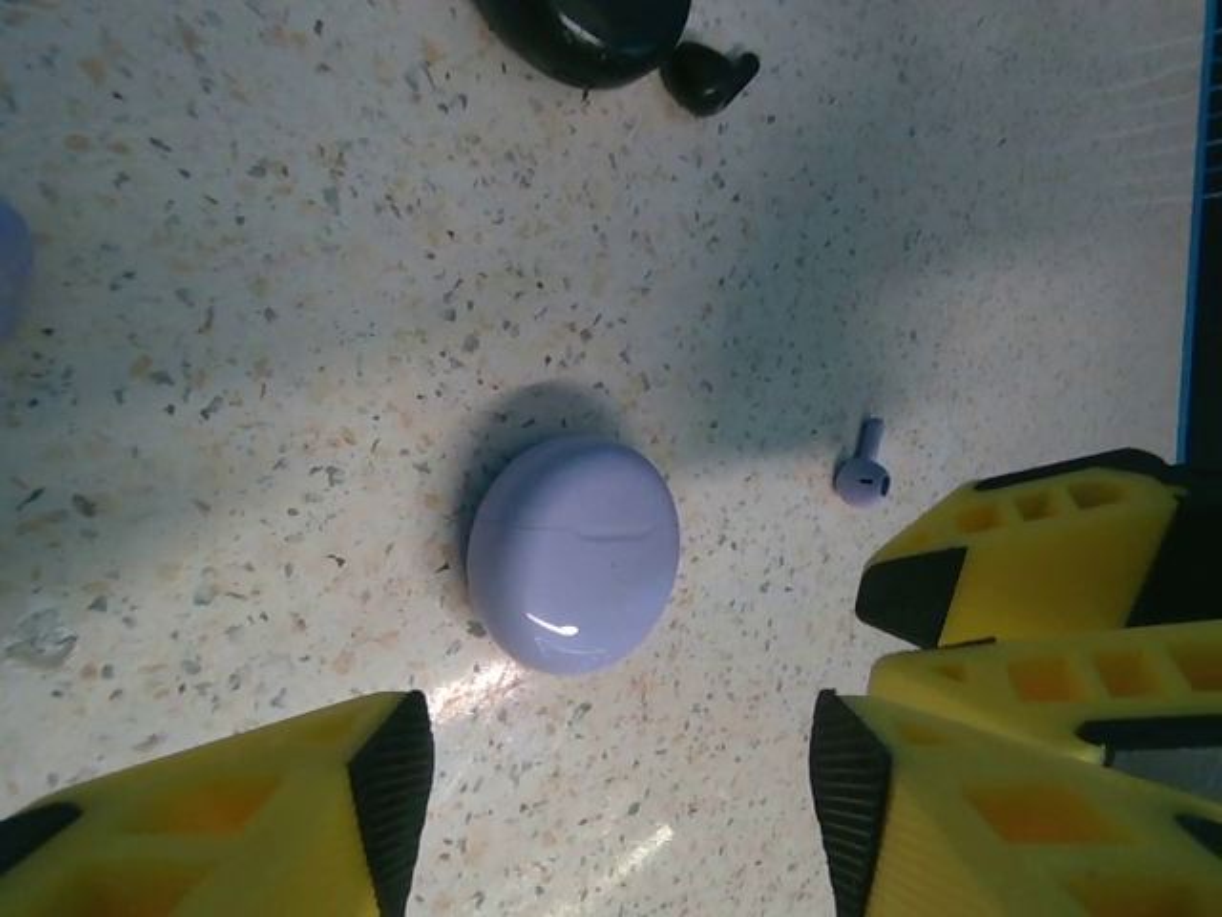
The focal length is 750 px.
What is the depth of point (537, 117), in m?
0.151
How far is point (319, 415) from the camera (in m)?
0.128
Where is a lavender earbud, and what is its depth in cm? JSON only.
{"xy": [863, 482], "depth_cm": 23.0}
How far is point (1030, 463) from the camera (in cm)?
34.8
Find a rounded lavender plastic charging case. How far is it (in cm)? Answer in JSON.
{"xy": [575, 533], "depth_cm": 14.2}
